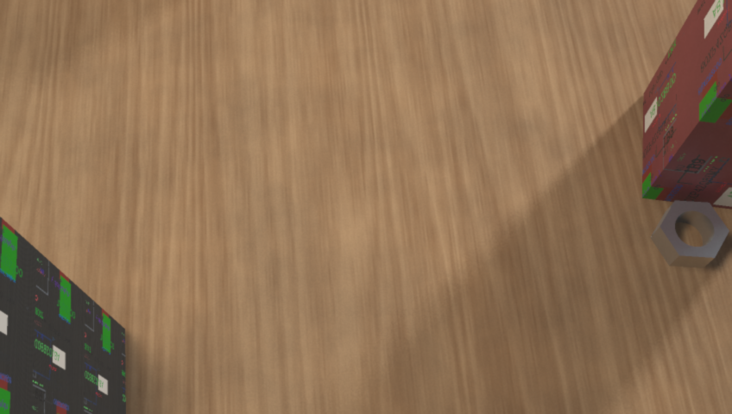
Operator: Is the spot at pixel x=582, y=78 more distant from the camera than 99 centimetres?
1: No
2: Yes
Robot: 1
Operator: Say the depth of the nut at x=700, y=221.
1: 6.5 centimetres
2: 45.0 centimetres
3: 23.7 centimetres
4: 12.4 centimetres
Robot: 2
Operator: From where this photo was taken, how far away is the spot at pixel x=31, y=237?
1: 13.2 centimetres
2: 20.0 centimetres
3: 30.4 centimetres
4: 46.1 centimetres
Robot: 4
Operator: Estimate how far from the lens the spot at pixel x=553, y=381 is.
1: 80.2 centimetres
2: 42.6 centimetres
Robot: 2
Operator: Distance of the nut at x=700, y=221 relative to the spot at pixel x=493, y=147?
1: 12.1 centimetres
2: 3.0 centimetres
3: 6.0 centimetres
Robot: 1
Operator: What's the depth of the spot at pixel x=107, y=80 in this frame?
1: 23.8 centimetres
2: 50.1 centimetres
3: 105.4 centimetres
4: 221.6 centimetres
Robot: 2
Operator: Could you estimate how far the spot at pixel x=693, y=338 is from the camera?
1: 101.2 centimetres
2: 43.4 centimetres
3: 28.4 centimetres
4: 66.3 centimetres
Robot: 2
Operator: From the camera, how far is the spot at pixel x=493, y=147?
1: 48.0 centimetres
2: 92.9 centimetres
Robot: 1
